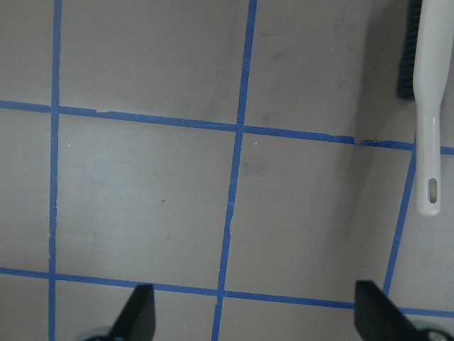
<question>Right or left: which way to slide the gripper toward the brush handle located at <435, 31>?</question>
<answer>That's right.</answer>
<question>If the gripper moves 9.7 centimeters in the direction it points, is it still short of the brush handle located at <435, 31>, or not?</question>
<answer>Yes.</answer>
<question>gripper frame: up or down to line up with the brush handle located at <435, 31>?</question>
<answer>It's up in the gripper's frame.</answer>
